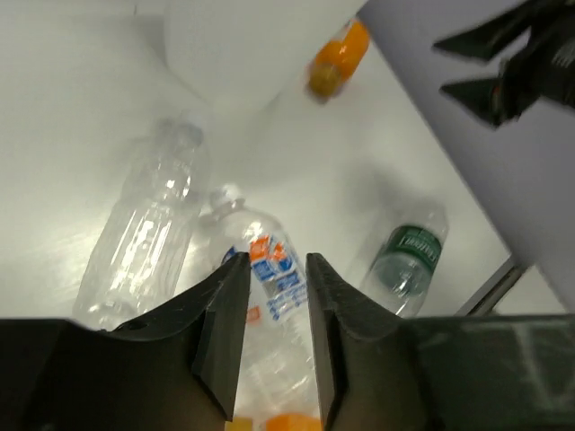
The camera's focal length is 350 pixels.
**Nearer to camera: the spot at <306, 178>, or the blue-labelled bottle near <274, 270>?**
the blue-labelled bottle near <274, 270>

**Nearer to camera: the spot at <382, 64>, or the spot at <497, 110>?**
the spot at <497, 110>

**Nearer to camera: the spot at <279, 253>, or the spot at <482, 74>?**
the spot at <279, 253>

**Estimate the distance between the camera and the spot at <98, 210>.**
29.2 cm

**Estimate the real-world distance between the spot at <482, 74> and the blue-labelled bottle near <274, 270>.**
55.5 cm

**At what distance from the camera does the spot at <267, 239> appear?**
28.9 cm

